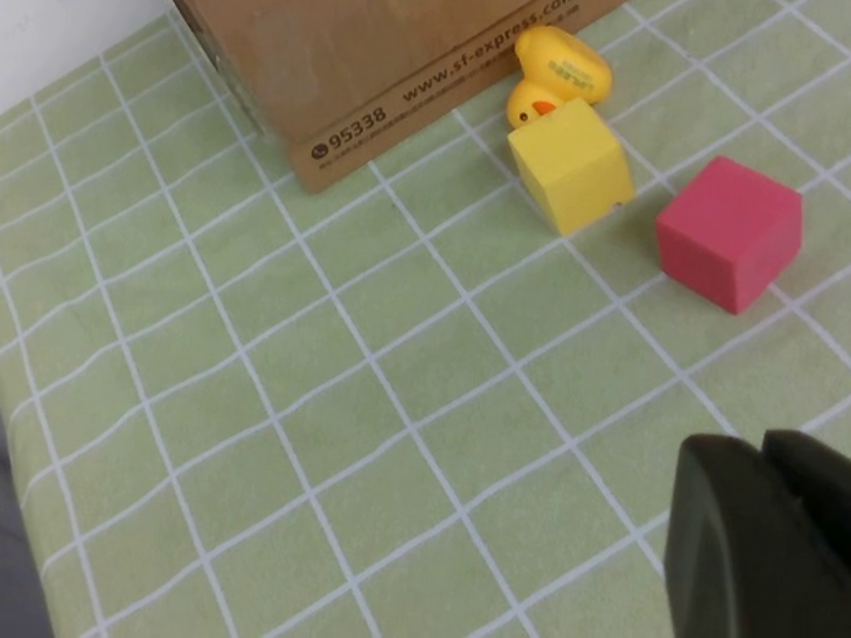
To place the red block at column 729, row 233 at the yellow block at column 571, row 160, which direction across the image would it travel, left or right?

left

Based on the image, is the yellow block at column 571, row 160 more than 1 inch across? Return a boolean.

true

if the fingers only open to 0.9 inches, is the red block at column 729, row 233 too wide for them? Return a boolean.

true

